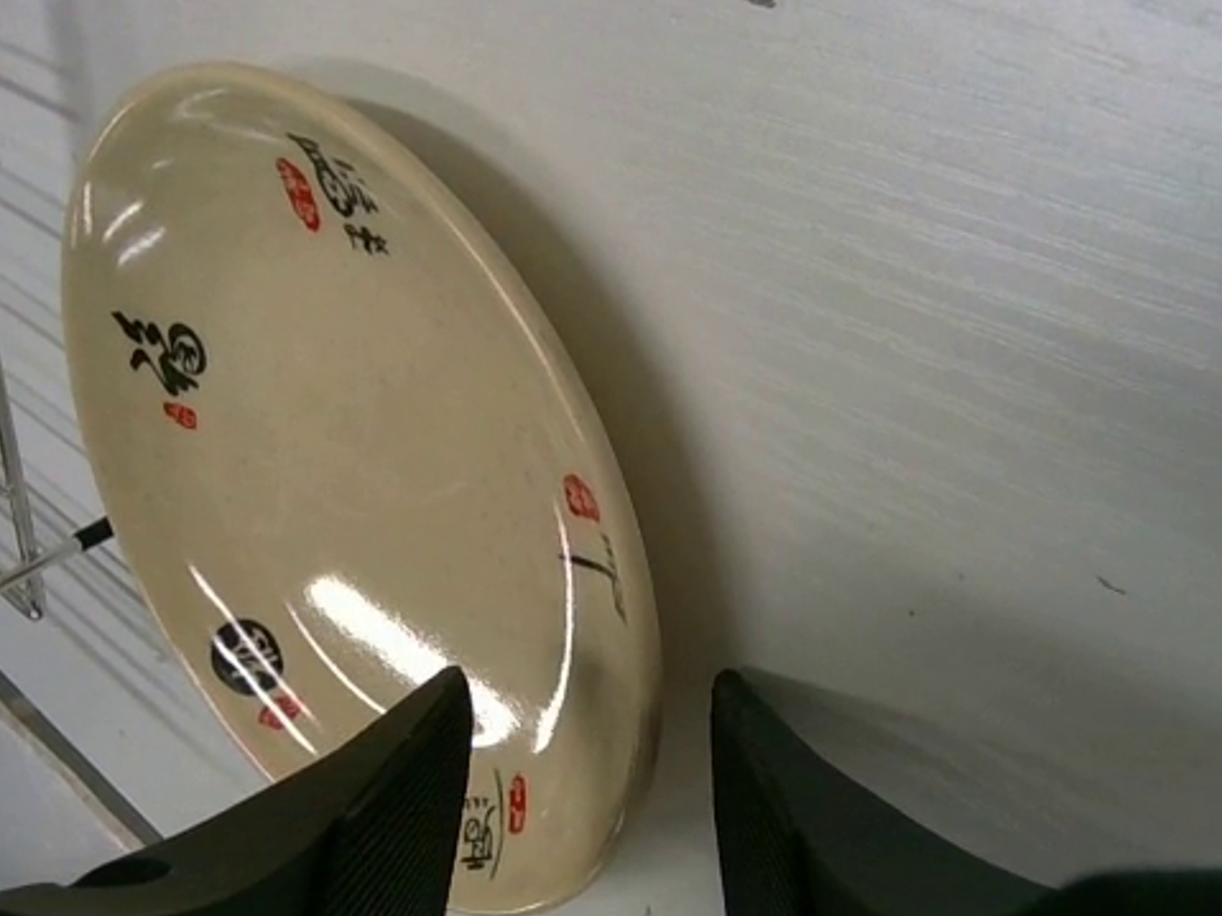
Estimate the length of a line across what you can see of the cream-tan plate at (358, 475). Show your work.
Physical size ≈ 14.5 cm
Edge pixels: (156, 77), (566, 897)
Size in pixels = √((566 - 156)² + (897 - 77)²) = 917 px
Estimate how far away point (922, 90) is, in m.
0.100
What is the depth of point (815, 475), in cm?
12.6
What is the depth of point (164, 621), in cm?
22.9
